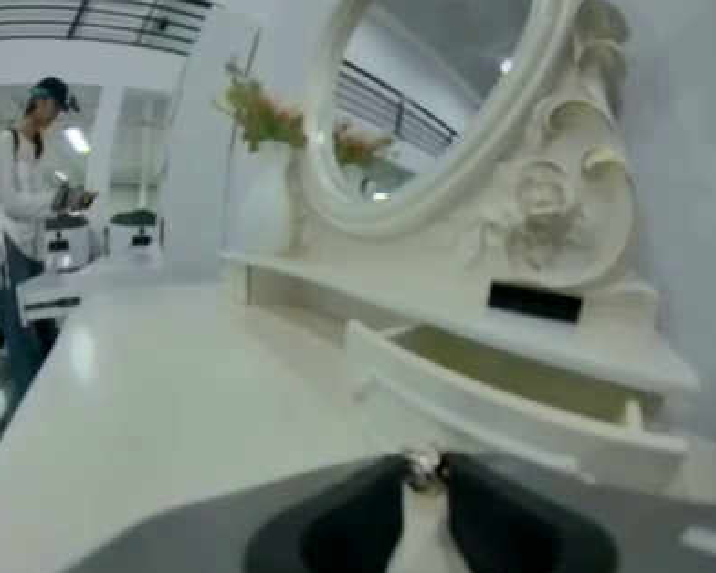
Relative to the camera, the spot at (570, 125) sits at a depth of 0.19 m.
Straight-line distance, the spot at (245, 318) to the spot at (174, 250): 0.90 m.
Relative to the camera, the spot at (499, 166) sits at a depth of 0.24 m.
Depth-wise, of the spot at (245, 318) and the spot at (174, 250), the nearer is the spot at (245, 318).
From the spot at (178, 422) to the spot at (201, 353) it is 0.13 m.
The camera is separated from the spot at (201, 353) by 0.29 m.
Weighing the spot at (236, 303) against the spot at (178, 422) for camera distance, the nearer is the spot at (178, 422).
